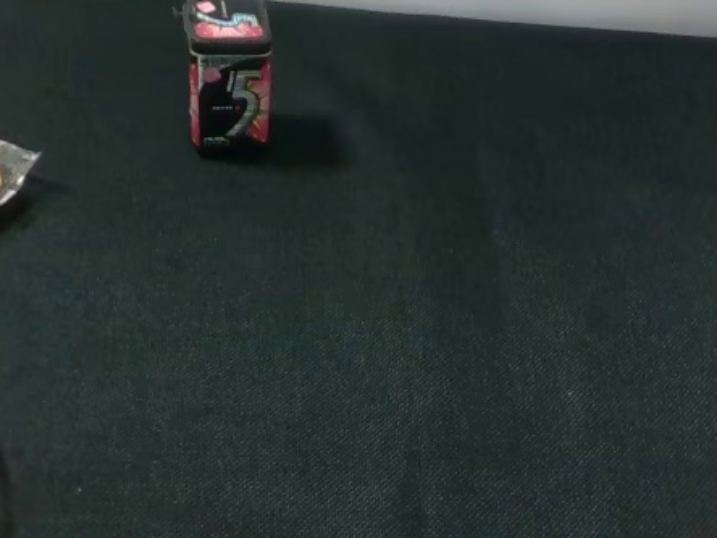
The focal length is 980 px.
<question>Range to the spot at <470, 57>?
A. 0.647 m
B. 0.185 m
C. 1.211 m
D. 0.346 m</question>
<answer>A.</answer>
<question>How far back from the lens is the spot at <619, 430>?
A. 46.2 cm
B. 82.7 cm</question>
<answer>A.</answer>
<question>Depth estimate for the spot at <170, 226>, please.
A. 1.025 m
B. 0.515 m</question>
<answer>B.</answer>
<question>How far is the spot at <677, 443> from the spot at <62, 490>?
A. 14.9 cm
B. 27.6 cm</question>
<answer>B.</answer>
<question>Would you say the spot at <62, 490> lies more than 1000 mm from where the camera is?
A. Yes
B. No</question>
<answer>B.</answer>
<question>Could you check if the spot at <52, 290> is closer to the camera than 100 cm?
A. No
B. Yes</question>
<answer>B.</answer>
